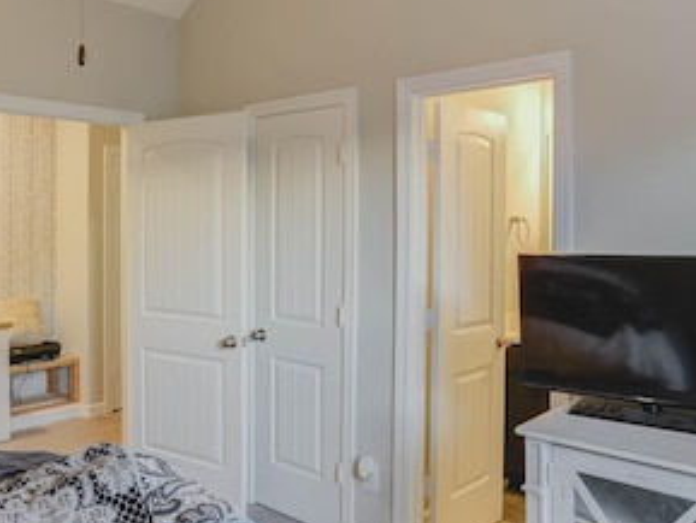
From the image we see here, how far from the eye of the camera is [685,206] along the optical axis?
2.15m

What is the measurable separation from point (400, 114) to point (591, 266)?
1.06 meters

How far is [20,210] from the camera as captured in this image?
4.82m

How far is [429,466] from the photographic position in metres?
2.97

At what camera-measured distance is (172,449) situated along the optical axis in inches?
135

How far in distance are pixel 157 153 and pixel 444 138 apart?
59.4 inches

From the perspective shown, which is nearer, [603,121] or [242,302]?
[603,121]

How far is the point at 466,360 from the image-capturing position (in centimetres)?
309

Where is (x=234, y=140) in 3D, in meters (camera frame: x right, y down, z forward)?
(-0.56, -0.58, 3.13)

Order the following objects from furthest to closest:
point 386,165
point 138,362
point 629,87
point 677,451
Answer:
point 138,362
point 386,165
point 629,87
point 677,451

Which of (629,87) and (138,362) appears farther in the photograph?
(138,362)

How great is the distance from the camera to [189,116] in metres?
3.54

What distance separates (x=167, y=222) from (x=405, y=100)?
141 cm

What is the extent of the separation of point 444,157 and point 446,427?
118 cm

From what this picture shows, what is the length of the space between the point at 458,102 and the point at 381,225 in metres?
0.65

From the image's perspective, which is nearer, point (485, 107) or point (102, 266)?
point (485, 107)

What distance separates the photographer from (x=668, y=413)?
209cm

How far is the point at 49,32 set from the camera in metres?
3.19

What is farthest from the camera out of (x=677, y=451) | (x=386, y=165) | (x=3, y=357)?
(x=3, y=357)

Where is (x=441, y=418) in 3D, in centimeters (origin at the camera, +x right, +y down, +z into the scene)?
(39, 67, 296)

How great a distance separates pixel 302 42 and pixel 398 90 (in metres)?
0.64

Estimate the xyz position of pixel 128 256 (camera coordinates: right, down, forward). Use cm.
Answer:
(-121, -3, 354)

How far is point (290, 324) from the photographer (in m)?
3.22
